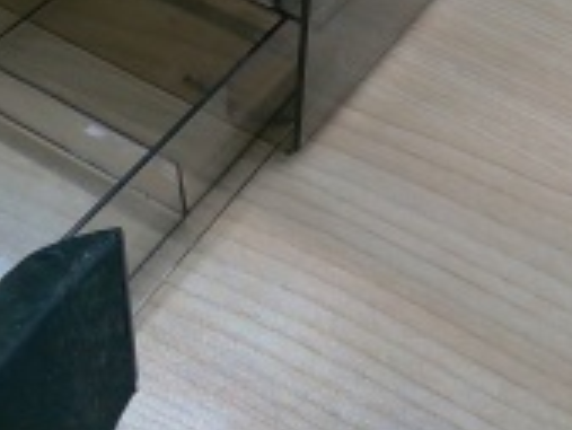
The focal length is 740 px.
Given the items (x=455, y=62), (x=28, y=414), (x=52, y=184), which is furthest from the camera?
(x=455, y=62)

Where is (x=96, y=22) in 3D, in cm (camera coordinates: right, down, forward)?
(-5.0, -5.2, 20.3)

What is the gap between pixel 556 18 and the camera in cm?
21.5

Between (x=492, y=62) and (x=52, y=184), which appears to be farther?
(x=492, y=62)

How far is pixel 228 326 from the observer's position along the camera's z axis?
150 mm

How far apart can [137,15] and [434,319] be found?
11.7 cm

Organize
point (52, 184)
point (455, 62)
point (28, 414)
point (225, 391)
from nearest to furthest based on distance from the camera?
point (28, 414) < point (225, 391) < point (52, 184) < point (455, 62)

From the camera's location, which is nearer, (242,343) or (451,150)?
(242,343)

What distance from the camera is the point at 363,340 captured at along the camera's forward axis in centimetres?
14.9

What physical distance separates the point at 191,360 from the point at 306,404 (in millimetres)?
24

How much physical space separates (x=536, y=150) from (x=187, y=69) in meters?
0.092

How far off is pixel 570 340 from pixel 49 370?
113 mm

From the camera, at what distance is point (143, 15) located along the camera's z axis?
205 mm

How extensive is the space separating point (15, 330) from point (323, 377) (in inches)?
3.28

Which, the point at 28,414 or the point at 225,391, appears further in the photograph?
the point at 225,391

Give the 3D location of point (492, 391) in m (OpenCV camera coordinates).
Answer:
(0.041, 0.035, 0.143)

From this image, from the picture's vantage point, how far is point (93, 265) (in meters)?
0.085

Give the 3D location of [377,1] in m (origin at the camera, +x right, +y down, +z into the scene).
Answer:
(0.022, -0.051, 0.175)

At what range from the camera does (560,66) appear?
0.202 meters

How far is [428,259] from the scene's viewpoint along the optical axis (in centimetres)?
16.1

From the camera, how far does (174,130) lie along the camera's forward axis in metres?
0.173

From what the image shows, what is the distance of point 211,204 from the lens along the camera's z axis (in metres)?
0.168

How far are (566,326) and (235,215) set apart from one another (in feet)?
0.251
